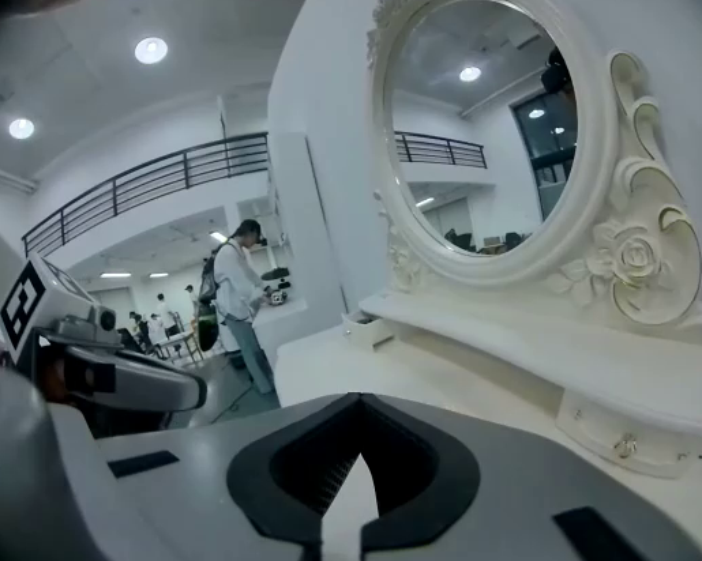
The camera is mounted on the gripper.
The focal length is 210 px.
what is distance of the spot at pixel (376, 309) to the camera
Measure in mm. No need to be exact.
About 538 mm.
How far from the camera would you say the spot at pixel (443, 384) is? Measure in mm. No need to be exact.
308 mm.
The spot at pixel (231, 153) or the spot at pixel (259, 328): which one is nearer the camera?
The spot at pixel (259, 328) is closest.
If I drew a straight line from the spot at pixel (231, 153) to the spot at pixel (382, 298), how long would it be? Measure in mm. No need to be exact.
About 3929 mm, straight-line.
